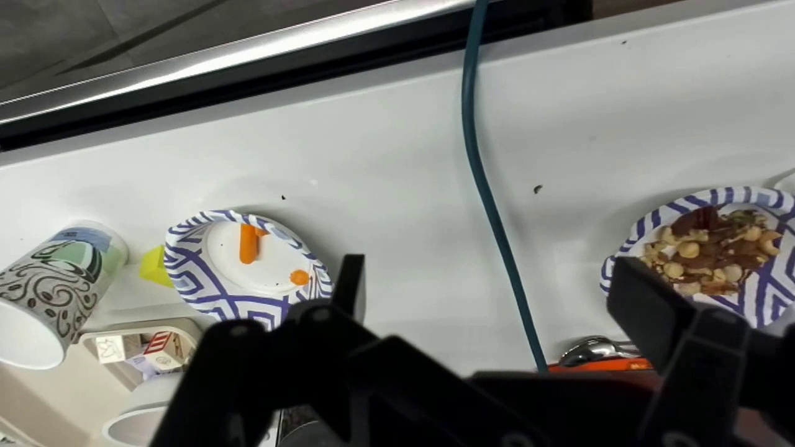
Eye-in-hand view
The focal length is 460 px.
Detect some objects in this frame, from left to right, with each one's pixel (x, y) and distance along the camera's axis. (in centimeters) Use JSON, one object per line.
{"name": "patterned paper cup", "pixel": [48, 294], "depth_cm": 36.3}
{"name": "yellow plastic object", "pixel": [152, 269], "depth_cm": 45.2}
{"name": "beige plastic tray", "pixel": [188, 331], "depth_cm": 49.8}
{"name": "patterned paper bowl", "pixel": [201, 261], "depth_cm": 43.4}
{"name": "orange plastic object", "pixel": [248, 239], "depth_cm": 41.0}
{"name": "orange plastic object", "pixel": [299, 277], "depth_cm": 44.2}
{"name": "metal spoon", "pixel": [592, 348], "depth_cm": 45.3}
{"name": "nut mix", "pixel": [704, 251], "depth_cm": 36.3}
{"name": "patterned paper bowl", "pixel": [764, 296], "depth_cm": 36.5}

